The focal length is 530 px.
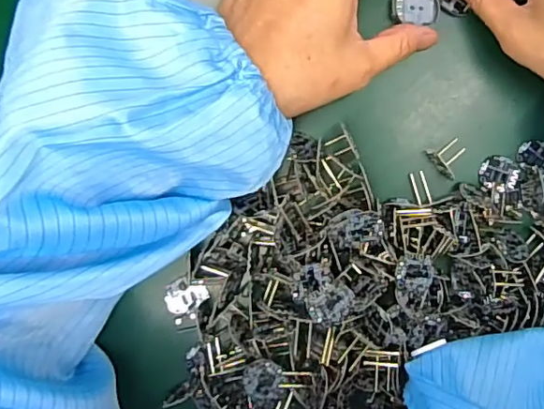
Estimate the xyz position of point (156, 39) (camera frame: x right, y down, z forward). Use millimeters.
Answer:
(-47, -72, 252)

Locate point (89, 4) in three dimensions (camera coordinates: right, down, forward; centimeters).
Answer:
(-7.4, -8.6, 25.5)

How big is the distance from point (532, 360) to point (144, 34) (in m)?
0.26

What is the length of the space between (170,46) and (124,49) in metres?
0.02

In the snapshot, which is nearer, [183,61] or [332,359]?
[183,61]

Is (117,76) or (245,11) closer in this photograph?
(117,76)

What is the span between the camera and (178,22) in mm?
257

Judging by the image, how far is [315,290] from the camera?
304 mm

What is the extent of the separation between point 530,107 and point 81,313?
0.29 m

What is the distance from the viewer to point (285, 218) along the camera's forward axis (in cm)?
30.8

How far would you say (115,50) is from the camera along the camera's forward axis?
0.25 m

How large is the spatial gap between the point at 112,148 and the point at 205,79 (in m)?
0.05

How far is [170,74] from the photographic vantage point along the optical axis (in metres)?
0.25

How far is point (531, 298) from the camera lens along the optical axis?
0.998 feet

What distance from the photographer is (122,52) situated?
0.25 meters

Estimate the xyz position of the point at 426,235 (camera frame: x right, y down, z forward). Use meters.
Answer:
(0.091, 0.019, 0.303)

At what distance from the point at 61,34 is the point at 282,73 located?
3.59 inches

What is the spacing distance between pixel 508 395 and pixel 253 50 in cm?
22.1

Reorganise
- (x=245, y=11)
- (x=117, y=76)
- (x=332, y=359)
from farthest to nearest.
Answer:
(x=332, y=359)
(x=245, y=11)
(x=117, y=76)

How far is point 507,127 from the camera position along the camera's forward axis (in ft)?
1.03

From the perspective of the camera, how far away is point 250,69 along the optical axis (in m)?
0.26

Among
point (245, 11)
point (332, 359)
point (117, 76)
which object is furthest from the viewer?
point (332, 359)
